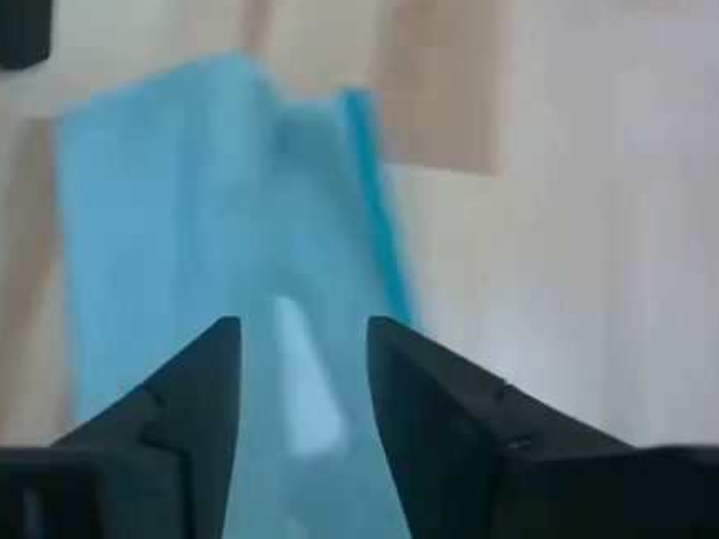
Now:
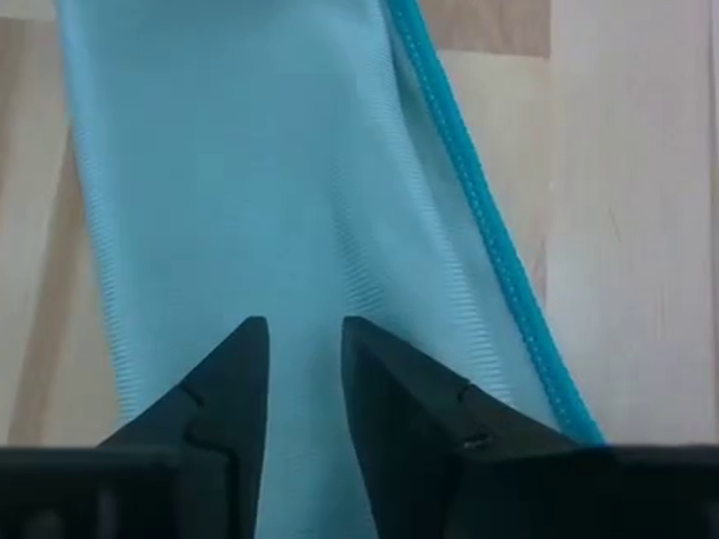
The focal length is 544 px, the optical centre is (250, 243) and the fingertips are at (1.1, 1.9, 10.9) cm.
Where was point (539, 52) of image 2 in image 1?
[487, 168]
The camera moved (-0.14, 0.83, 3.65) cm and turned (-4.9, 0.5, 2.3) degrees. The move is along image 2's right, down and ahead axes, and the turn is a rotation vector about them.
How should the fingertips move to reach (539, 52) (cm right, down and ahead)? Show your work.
In image 1: (487, 168)
Lens distortion: small
Without the rotation = (487, 168) rotated by (4.9, -0.5, -2.3) degrees = (481, 111)
Parallax in y = 111 - 52 = 59 px
Pixels from centre = 111 - 243 = -132 px
Depth = (focal length · move down - pixels from centre · move ahead) / parallax = (544 · 0.83 - (-132) · 3.65) / 59 = (451.52 - (-481.8)) / 59 = 933.32 / 59 = 15.8 cm
Right of the camera = (x - centre x) · depth / focal length = (539 - 250) · 15.8 / 544 = 8.4 cm
Down from the camera = (y - centre y) · depth / focal length = (52 - 243) · 15.8 / 544 = -5.5 cm
Offset = (right, down, depth) - fingertips = (8.4, -5.5, 15.8) - (1.1, 1.9, 10.9) = (7.3, -7.4, 4.9) cm
If I closed now, would that point be between the fingertips? no
